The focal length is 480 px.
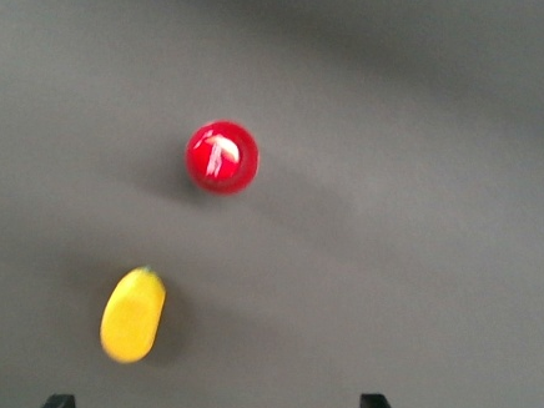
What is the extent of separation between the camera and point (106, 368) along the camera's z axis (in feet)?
1.422

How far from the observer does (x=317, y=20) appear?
1.453 feet

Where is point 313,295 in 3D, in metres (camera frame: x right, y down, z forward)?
(0.039, 0.086, 0.452)

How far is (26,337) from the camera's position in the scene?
0.424 meters

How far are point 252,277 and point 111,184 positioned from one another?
0.505 ft

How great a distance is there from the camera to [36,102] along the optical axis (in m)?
0.417

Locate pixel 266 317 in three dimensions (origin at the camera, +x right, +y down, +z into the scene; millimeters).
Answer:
(-5, 107, 448)

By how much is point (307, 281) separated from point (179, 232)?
0.419 ft

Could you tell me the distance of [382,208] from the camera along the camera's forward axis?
17.95 inches

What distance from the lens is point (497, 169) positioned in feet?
1.534

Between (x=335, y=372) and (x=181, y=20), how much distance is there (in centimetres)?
35.4

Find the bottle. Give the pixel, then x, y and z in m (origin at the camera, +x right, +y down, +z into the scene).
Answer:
(222, 159), at (-0.032, -0.029, 0.316)

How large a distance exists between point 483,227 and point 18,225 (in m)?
0.433

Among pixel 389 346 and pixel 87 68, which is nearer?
pixel 87 68

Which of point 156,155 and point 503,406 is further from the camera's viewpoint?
point 503,406

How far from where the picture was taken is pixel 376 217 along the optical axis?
0.456 m

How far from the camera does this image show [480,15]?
0.461m

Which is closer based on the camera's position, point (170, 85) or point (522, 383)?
point (170, 85)
